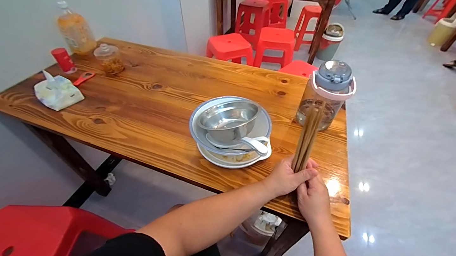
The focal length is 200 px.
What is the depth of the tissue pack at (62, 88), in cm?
66.9
